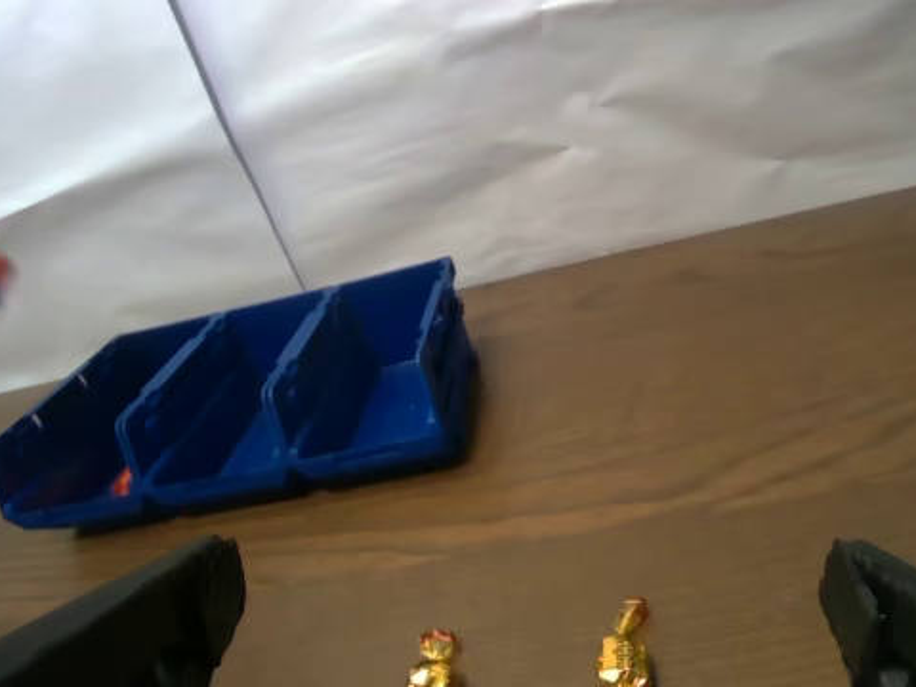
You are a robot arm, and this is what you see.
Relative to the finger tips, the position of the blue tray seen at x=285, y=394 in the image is higher.
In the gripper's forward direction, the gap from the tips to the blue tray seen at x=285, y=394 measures 24 cm.
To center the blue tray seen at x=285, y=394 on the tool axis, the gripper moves 16 cm left and 13 cm down.
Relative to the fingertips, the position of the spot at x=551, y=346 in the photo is higher.
